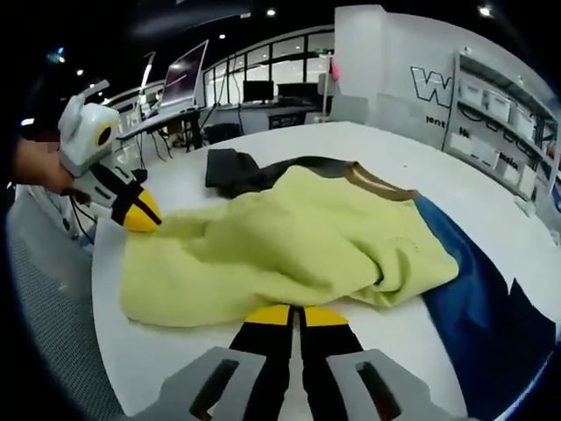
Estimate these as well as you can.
- Estimate the camera's range to the surface at 310,313.
- 92 mm
- I'd like to know which is nearer the camera: the surface at 210,82 or the surface at 238,325.
- The surface at 238,325
- Quick one: depth of the surface at 183,246?
- 167 mm
- I want to know how far the surface at 381,75 is from the camera.
- 1650 mm
- How far is the surface at 310,313 located from the surface at 381,75?
- 2734 mm
- does the camera sit more than 1000 mm from the surface at 286,67
- Yes
- i need the depth for the surface at 323,160
- 312 mm
